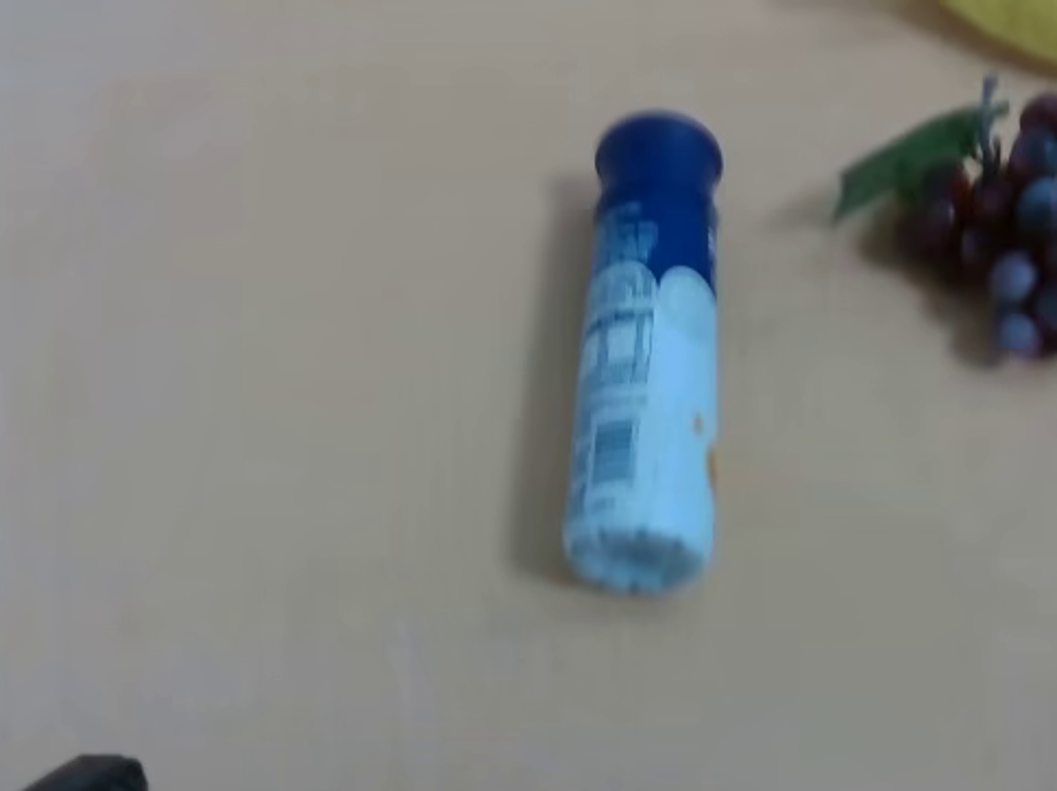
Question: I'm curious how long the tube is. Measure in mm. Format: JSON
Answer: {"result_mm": 177}

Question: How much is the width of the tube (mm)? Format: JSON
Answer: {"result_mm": 46}

